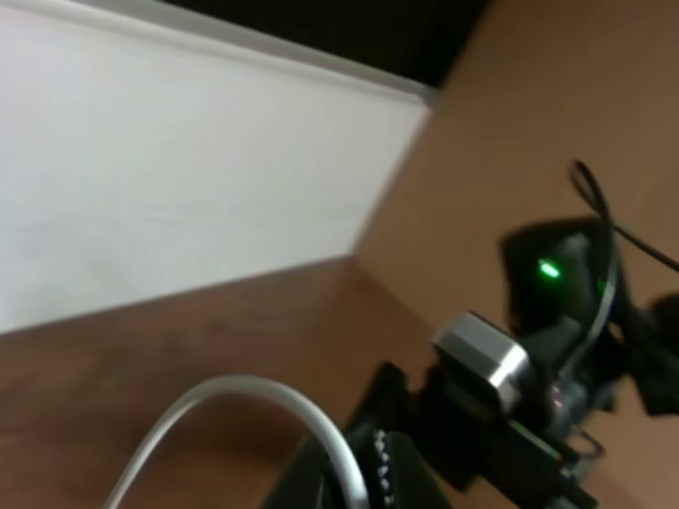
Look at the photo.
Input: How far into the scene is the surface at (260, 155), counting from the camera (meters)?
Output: 0.790
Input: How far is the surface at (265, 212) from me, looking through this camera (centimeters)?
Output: 89.2
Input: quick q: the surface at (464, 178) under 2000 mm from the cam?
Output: yes
